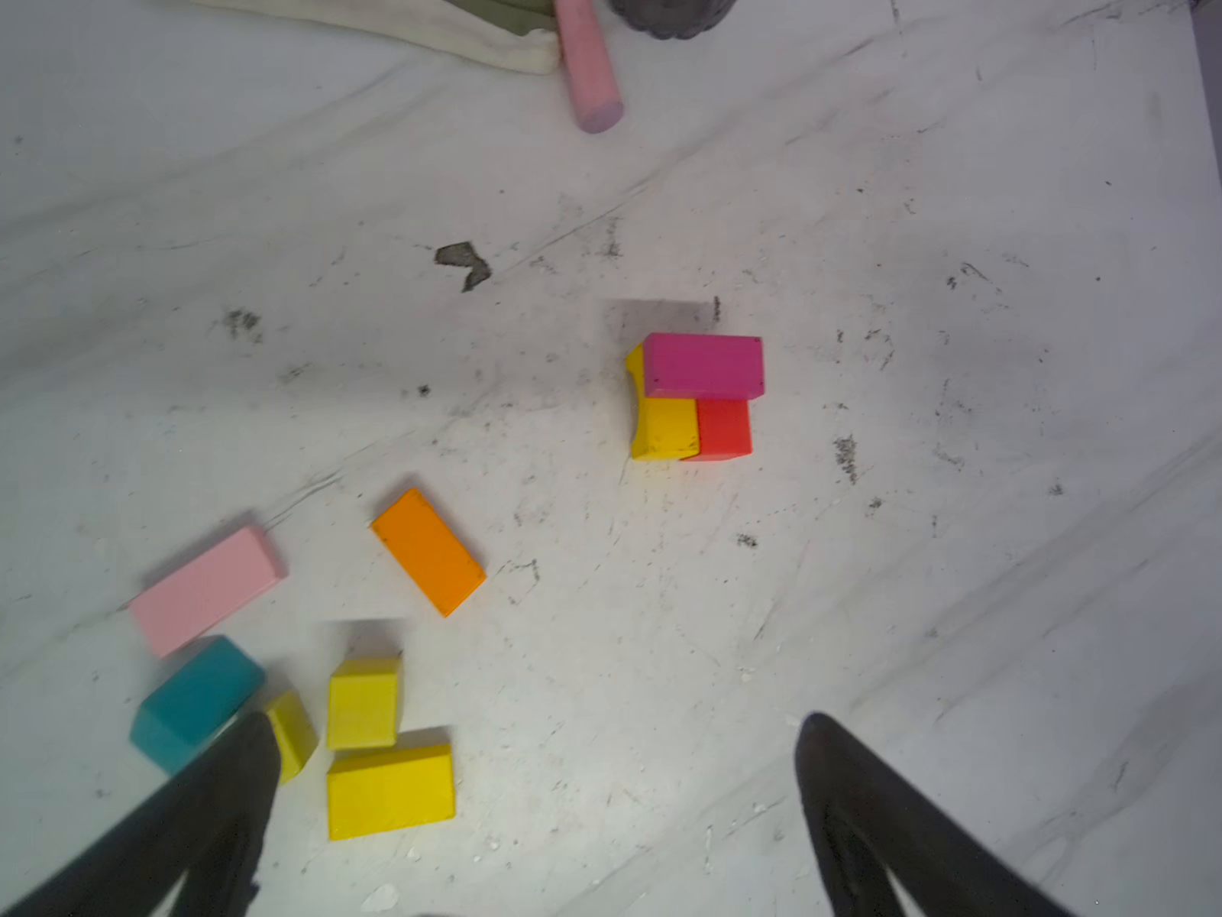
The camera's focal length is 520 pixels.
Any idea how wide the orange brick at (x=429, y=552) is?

Approximately 3.0 cm.

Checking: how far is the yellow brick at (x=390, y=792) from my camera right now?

Approximately 24.4 cm.

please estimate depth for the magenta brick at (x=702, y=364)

Approximately 26.3 cm.

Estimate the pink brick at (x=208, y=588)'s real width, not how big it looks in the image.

Approximately 2.9 cm.

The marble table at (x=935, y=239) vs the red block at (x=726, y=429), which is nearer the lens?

The red block.

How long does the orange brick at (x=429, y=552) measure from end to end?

Approximately 5.9 cm.

